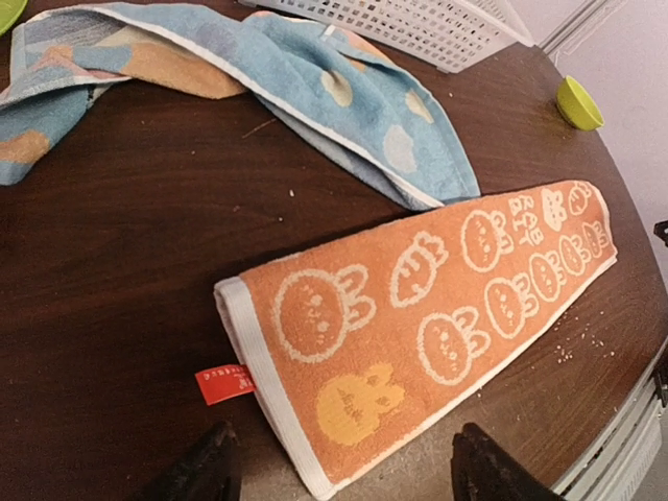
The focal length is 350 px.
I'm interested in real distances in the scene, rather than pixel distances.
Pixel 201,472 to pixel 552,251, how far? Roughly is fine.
About 36 cm apart.

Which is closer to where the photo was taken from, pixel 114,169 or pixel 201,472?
Pixel 201,472 is in front.

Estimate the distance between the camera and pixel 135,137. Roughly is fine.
Looks like 19 cm.

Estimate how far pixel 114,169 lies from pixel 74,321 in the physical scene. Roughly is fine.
Just about 10 cm.

